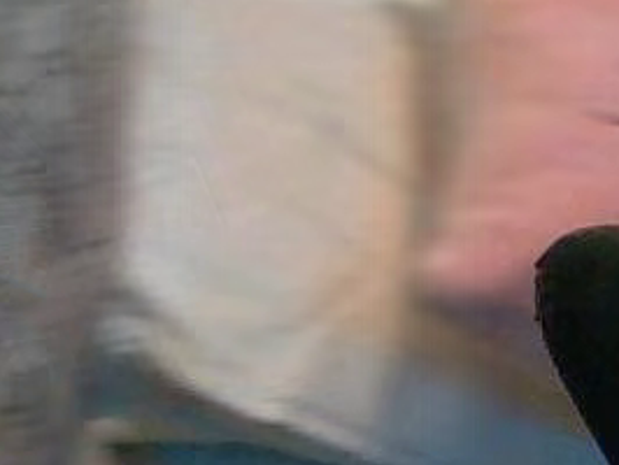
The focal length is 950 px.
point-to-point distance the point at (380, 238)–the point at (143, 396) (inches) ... 5
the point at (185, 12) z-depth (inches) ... 23
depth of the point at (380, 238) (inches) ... 17
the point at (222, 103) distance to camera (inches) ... 20
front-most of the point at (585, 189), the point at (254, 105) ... point at (585, 189)
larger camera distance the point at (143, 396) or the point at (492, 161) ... point at (143, 396)
